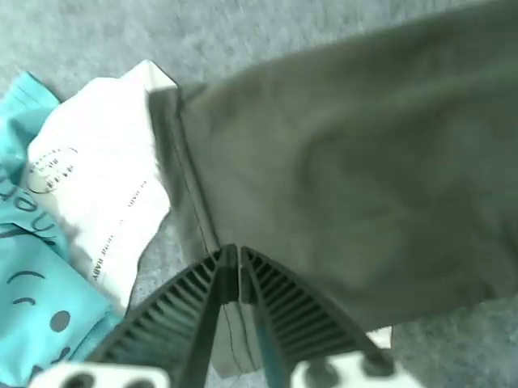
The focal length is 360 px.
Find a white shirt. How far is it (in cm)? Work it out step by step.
Location: (102, 195)
Opposite edges: (94, 283), (103, 77)
Span in the image = √((103 − 94)² + (283 − 77)²) = 206 px
Actual span ≈ 12.6 cm
Depth = focal length × actual span ÷ span in the image = 360 × 12.6 ÷ 206 = 22.0 cm
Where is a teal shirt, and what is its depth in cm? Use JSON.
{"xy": [37, 298], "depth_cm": 19.1}
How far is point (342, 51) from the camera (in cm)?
21.3
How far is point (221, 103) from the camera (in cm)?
22.0
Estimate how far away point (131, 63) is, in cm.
23.0
